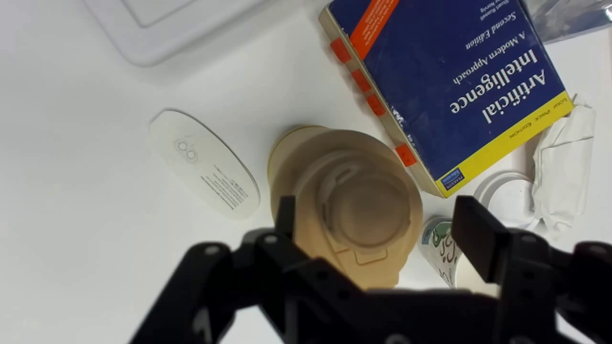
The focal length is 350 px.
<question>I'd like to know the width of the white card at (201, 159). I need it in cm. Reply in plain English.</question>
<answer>The physical width of the white card at (201, 159) comes out to 6.4 cm.</answer>
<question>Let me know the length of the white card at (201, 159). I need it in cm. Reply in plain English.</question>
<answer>In the real world, the longest dimension of the white card at (201, 159) is about 15.0 cm.</answer>
